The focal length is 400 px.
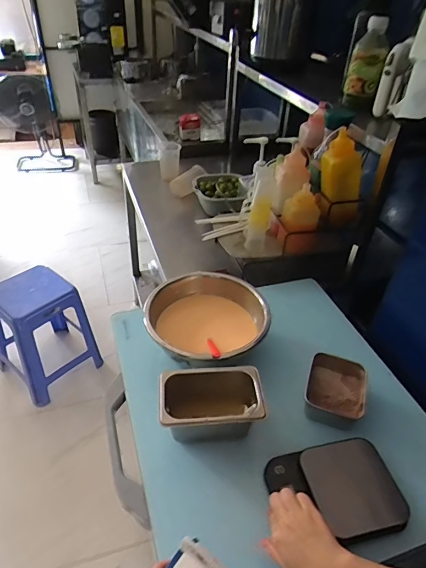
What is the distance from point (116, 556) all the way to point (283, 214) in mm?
1162

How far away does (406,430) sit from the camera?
745 mm

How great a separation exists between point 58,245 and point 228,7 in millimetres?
1503

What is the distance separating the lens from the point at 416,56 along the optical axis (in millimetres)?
611

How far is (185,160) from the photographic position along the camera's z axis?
6.660ft

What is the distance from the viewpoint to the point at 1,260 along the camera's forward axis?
231.0 centimetres

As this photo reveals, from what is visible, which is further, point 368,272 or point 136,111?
point 136,111

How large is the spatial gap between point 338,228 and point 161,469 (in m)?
0.726

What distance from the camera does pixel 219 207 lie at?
128.2 cm

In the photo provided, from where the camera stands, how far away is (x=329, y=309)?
0.942m

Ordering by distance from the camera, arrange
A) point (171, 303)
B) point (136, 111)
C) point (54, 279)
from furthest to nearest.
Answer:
1. point (136, 111)
2. point (54, 279)
3. point (171, 303)

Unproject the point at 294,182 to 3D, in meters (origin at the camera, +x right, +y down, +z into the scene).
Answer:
(0.209, -0.261, 1.024)

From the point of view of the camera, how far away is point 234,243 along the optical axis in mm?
1068

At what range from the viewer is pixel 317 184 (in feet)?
3.387

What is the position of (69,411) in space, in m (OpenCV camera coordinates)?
(-0.518, 0.461, 1.433)

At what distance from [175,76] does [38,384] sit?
2.114 m

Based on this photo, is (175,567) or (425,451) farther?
(425,451)

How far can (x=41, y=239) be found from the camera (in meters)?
2.410

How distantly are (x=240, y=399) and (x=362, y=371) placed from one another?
0.253m

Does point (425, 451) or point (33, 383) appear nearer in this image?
point (425, 451)

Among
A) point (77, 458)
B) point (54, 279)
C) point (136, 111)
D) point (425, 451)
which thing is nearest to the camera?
point (425, 451)

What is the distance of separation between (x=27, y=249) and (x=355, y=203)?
1.994 metres

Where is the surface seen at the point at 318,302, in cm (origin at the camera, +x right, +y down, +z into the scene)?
(25.2, 4.4, 94.7)
